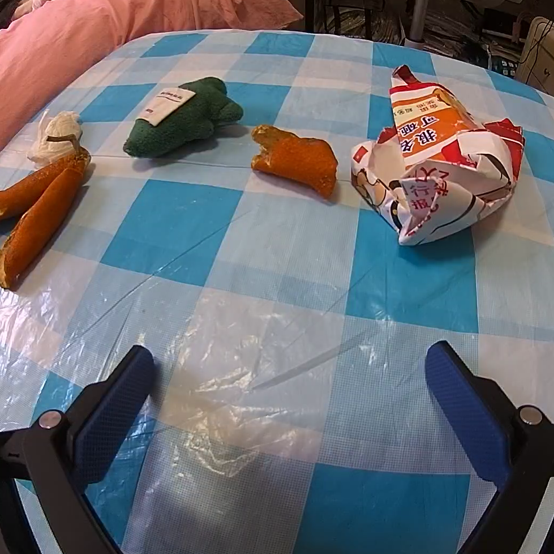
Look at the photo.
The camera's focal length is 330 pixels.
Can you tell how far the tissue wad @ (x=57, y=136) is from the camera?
It's about 7.0in away.
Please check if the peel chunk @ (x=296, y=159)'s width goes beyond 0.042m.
no
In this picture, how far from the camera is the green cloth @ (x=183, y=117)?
Around 6.4in.
